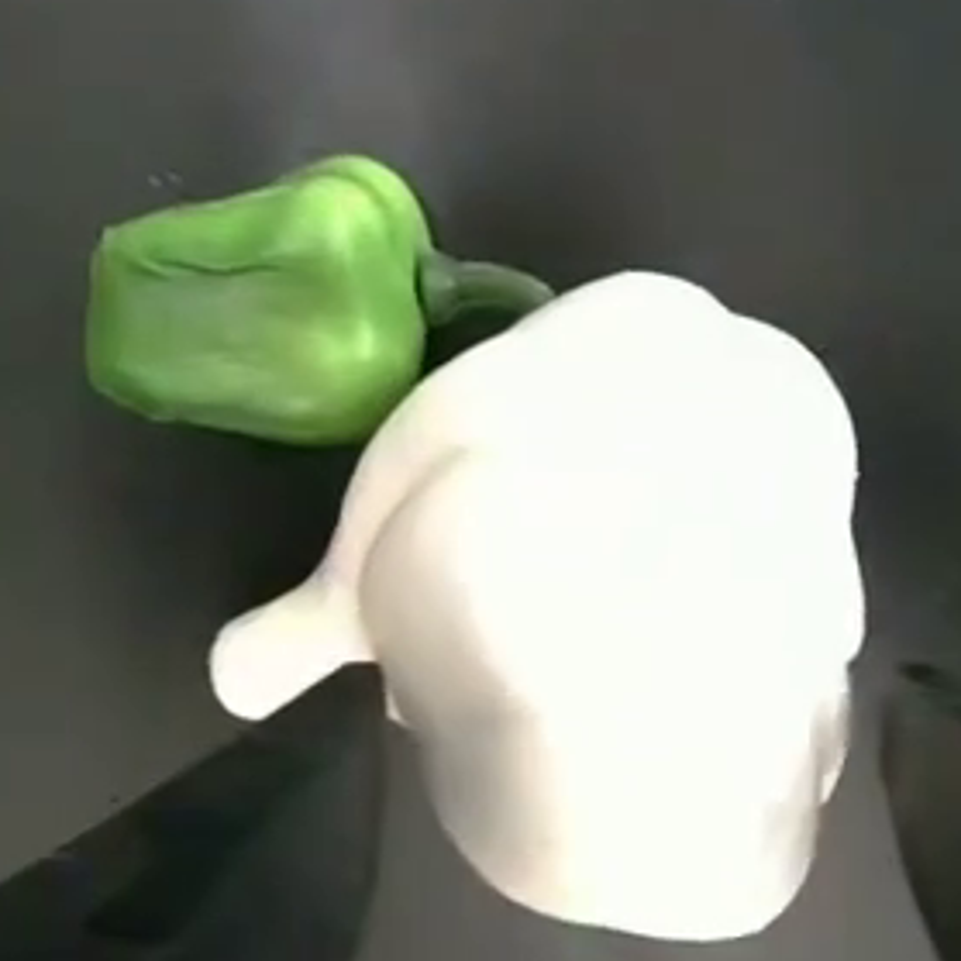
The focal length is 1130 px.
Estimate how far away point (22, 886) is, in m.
0.07
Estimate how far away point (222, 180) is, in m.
0.13
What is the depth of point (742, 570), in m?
0.10
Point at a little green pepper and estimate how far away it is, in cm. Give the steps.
Location: (273, 287)
Opposite edges: (89, 376), (468, 262)
Span in the image = sqrt((468 - 89)^2 + (376 - 262)^2) = 396 px
Real span: about 4.1 cm
Depth = focal length * real span / span in the image = 1130 * 4.1 / 396 = 11.7 cm
